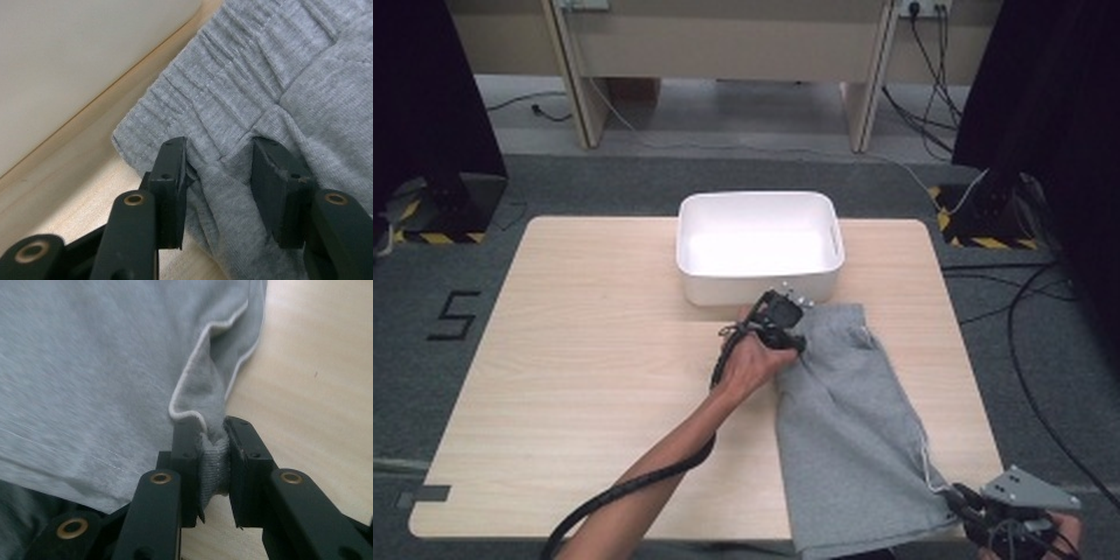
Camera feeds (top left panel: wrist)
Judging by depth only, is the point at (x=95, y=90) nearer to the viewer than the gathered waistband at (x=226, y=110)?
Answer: no
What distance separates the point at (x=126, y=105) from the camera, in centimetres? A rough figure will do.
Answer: ~15 cm
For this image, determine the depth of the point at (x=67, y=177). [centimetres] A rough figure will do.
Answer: ~14 cm
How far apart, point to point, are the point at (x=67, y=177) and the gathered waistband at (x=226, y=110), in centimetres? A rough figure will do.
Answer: ~9 cm
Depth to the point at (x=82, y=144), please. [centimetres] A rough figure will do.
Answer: ~14 cm
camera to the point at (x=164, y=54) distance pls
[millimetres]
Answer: ~156 mm
